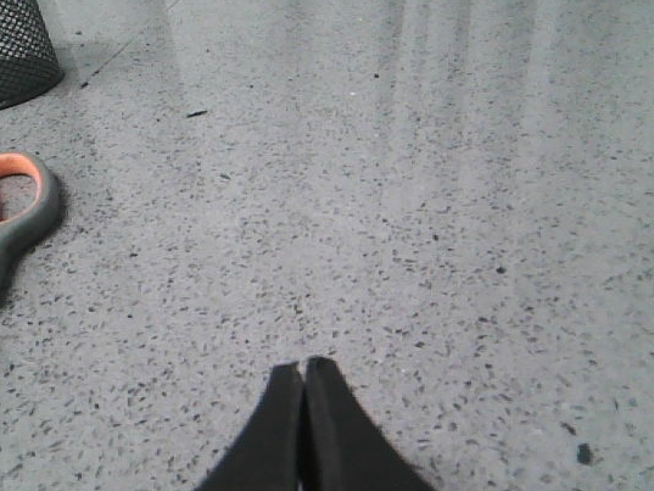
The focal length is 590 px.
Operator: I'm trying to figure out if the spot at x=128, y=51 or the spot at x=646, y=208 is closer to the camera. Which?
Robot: spot at x=646, y=208
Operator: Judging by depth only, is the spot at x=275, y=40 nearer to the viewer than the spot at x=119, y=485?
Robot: No.
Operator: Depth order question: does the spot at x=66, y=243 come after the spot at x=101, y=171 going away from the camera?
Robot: No.
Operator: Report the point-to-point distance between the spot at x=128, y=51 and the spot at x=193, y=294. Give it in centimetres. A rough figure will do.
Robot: 27
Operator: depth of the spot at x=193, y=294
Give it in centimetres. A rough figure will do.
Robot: 21
